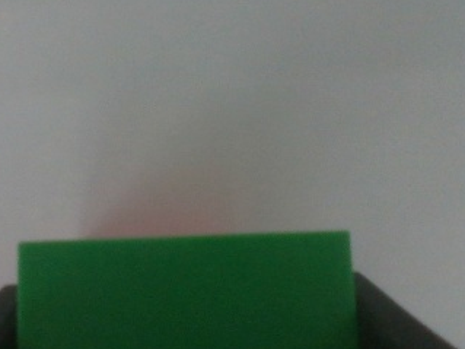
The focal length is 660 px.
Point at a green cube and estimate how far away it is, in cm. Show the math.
Position in the image: (188, 332)
Endpoints: (18, 333), (356, 329)
Span in the image = sqrt((356 - 18)^2 + (333 - 329)^2) = 338 px
Real span: about 5.3 cm
Distance from the camera = focal length * real span / span in the image = 660 * 5.3 / 338 = 10.3 cm
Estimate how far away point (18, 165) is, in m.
0.21
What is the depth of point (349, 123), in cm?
21.1
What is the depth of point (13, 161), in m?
0.21
